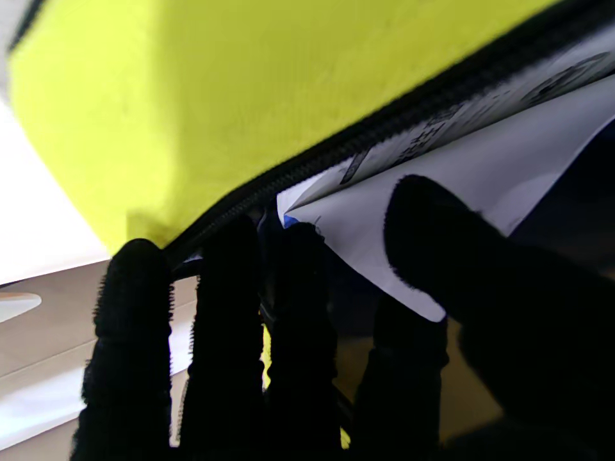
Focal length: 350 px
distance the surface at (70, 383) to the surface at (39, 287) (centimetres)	12.9
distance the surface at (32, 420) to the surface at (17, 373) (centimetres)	5.8
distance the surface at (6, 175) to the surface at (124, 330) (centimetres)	12.8
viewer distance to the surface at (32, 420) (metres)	0.409
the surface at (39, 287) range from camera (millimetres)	459
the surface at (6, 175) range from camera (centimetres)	16.0
